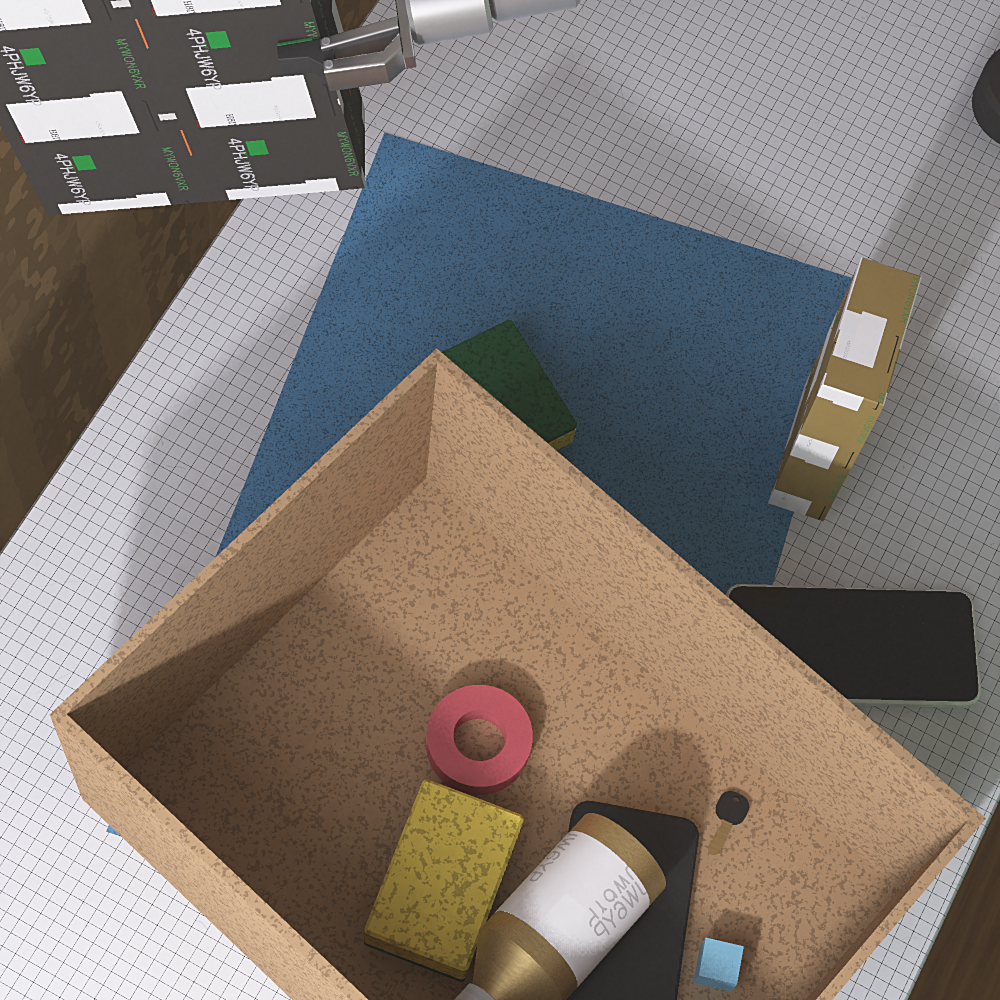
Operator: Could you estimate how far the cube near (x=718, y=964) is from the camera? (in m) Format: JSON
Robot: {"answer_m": 1.32}
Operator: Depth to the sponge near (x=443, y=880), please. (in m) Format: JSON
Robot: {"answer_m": 1.32}
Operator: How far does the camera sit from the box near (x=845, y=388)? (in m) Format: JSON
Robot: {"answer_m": 1.30}
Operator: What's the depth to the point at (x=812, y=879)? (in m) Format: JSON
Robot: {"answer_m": 1.37}
